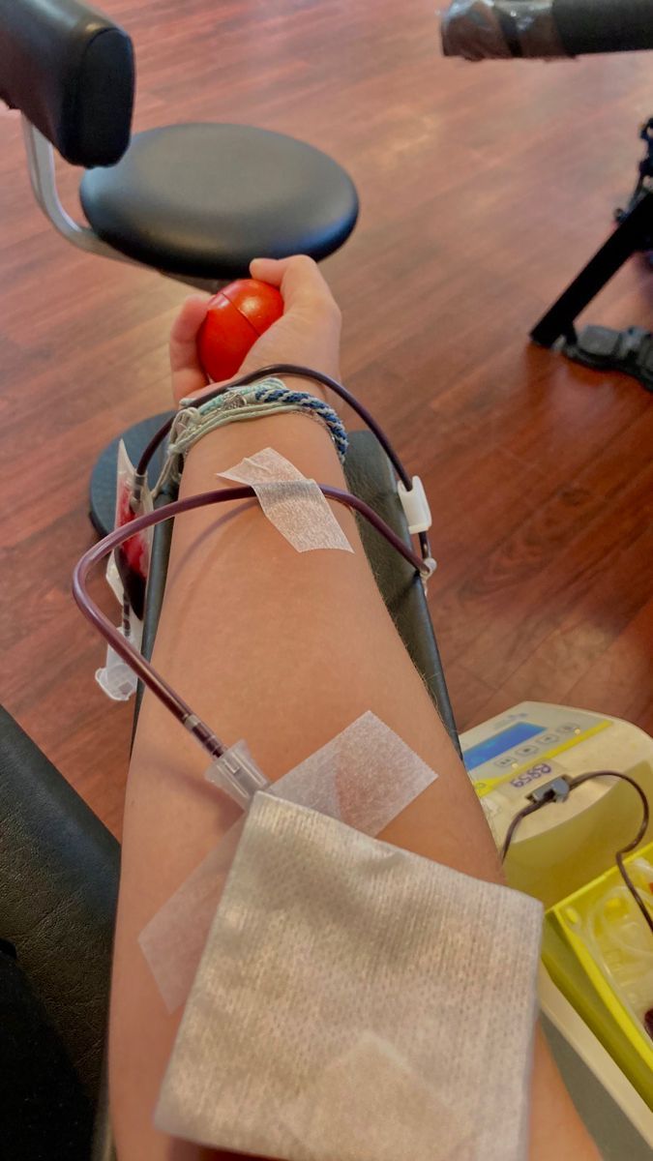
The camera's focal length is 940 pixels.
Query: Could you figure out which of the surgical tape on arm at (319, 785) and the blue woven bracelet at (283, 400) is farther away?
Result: blue woven bracelet
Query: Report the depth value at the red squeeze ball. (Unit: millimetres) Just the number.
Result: 449
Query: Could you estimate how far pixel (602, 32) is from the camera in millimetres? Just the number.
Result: 629
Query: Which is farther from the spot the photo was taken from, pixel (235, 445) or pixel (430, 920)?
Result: pixel (235, 445)
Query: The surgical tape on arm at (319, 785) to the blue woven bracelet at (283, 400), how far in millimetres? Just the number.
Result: 175
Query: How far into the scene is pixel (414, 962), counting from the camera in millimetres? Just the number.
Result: 247
